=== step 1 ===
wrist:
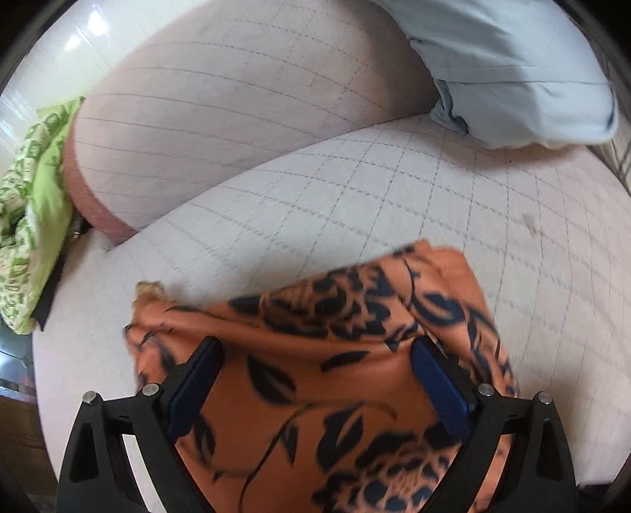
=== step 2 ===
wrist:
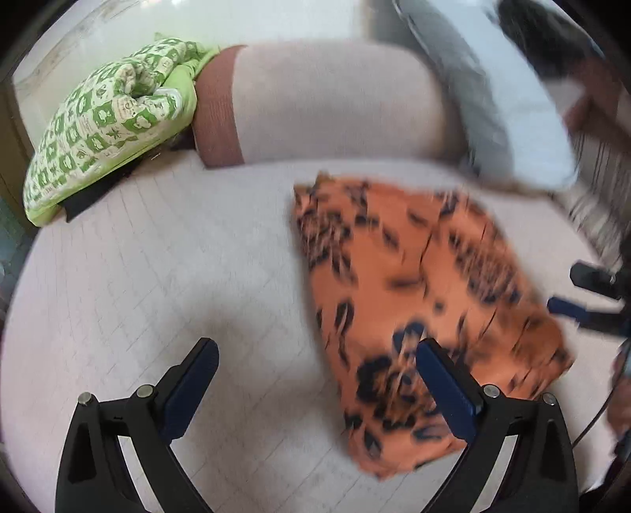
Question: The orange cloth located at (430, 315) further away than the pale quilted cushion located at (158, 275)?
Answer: No

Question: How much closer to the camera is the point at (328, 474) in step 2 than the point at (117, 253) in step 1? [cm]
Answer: 13.7 cm

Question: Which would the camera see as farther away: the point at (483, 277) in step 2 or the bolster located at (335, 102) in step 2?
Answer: The bolster located at (335, 102) in step 2

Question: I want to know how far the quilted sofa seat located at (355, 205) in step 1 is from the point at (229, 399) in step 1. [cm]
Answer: 16.1 cm

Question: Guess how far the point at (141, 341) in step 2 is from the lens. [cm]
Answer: 18.4 cm

